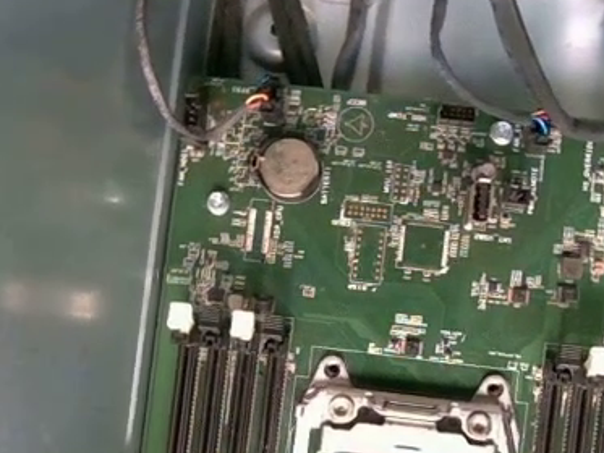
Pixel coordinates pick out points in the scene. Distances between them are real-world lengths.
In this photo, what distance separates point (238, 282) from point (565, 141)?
0.123 meters

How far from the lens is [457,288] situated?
21.4cm

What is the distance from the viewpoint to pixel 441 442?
0.661 feet

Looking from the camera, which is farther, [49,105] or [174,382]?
[174,382]

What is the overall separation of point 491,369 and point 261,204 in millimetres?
98

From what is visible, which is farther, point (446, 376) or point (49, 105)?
point (446, 376)

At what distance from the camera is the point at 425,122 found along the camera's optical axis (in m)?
0.224

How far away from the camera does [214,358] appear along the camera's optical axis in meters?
0.218

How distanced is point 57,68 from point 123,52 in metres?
0.036

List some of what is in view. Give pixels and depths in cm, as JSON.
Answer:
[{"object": "green circuit board", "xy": [416, 248], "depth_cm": 21.8}, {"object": "case wall", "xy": [21, 225], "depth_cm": 14.9}]

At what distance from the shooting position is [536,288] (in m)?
0.211

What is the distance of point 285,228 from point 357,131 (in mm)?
42

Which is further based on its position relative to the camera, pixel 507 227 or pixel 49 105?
pixel 507 227

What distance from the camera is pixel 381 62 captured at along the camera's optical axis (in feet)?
0.800

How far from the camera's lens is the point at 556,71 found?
0.232 metres

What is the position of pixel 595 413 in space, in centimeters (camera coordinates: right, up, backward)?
(9.8, -6.2, -19.9)

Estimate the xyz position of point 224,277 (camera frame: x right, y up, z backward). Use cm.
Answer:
(-2.6, -1.8, -22.6)

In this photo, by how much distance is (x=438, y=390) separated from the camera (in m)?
0.211
